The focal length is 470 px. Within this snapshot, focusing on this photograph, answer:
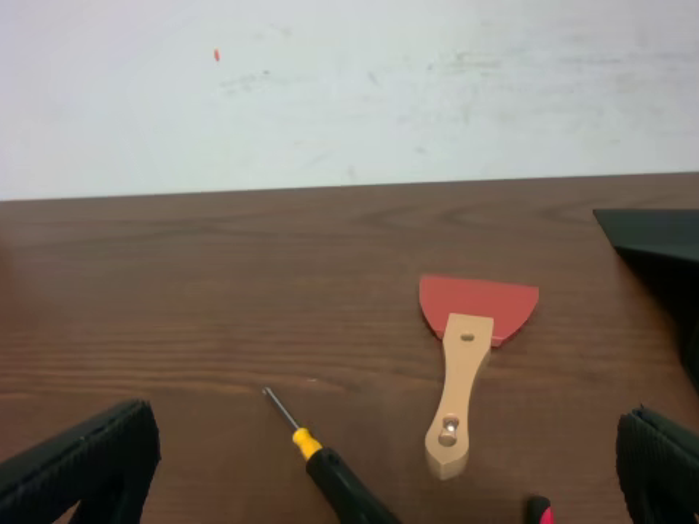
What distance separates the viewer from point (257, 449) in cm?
29.2

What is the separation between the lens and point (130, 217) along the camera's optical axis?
60.5 centimetres

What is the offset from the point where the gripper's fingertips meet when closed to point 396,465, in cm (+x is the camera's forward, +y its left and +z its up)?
(17.5, -2.0, -8.3)

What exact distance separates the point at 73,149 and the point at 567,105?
0.62 meters

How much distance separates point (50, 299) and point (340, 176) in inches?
13.45

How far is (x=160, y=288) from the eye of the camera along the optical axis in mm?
458

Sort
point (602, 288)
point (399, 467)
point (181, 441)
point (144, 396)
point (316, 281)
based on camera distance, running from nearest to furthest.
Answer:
point (399, 467)
point (181, 441)
point (144, 396)
point (602, 288)
point (316, 281)

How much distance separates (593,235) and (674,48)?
9.69 inches

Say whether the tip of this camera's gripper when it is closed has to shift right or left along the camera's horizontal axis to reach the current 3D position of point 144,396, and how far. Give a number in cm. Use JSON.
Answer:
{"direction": "left", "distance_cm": 14.9}

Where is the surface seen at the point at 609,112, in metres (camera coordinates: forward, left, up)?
(0.540, -0.312, 0.179)

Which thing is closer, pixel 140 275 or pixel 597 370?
pixel 597 370

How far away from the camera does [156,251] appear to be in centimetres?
52.4

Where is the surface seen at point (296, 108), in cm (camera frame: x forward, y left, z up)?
(58.3, 6.3, 18.7)

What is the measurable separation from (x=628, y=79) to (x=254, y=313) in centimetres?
49.0

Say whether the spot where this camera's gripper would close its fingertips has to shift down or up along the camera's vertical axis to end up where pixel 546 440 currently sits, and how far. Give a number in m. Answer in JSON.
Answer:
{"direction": "down", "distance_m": 0.072}

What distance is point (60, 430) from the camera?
12.74 inches

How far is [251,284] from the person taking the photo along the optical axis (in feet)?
1.47

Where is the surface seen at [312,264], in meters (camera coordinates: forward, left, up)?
(0.468, 0.035, -0.002)

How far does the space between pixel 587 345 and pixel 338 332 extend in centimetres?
18.8

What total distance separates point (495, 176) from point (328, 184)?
0.714ft

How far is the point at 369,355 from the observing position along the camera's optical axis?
13.80 inches

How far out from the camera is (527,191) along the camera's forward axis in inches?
22.00

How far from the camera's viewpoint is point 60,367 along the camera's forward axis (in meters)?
0.38

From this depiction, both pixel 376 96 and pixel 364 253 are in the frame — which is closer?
pixel 364 253

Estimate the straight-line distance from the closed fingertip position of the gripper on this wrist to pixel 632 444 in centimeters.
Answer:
4.8

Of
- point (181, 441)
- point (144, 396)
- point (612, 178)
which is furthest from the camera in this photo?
point (612, 178)

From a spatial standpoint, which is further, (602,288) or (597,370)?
(602,288)
